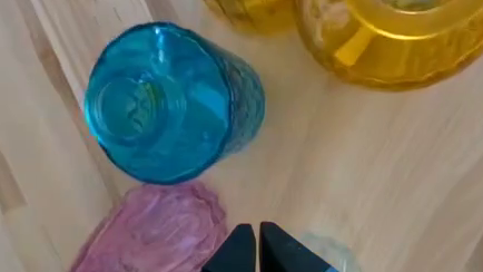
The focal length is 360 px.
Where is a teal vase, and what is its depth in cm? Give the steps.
Pixel: (169, 98)
Opposite edges: (129, 175), (208, 42)
Size in pixels = sqrt((208 - 129)^2 + (175 - 42)^2) = 155 px
Physical size ≈ 5.9 cm
Depth = focal length * physical size / size in pixels = 360 * 5.9 / 155 = 13.7 cm
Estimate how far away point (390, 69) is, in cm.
11.9
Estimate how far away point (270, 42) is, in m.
0.205
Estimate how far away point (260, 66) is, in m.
0.210
